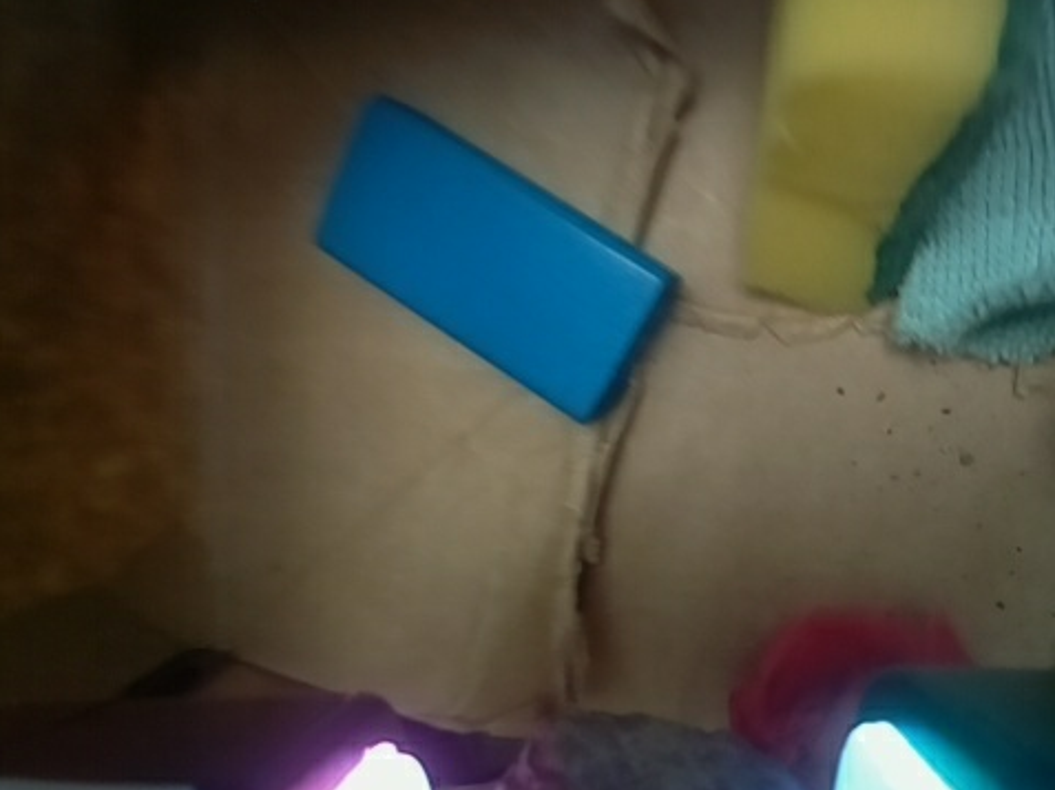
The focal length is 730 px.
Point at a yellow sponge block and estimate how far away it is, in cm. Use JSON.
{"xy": [888, 32], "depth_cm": 7.9}
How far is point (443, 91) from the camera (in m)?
0.137
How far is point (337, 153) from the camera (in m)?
0.143
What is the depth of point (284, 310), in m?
0.151
